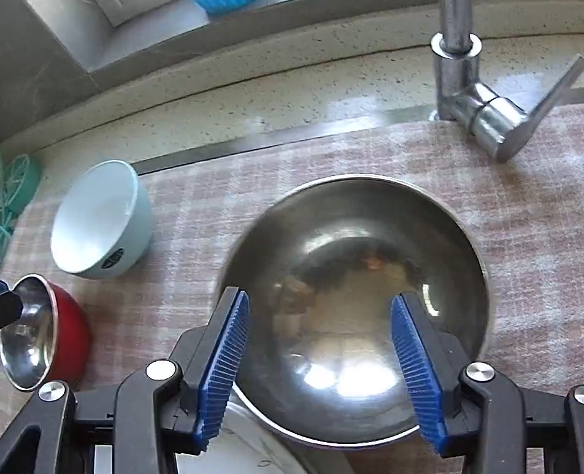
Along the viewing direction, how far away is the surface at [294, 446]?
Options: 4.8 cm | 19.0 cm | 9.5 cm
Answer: 19.0 cm
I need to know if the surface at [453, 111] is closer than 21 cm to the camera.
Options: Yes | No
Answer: No
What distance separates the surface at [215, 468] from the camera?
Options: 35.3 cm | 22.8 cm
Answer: 22.8 cm
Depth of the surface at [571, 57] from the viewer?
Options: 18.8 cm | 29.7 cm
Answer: 29.7 cm
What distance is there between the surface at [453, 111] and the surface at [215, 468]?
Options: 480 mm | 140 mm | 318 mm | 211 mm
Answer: 318 mm
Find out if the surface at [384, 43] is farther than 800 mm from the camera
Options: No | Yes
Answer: No
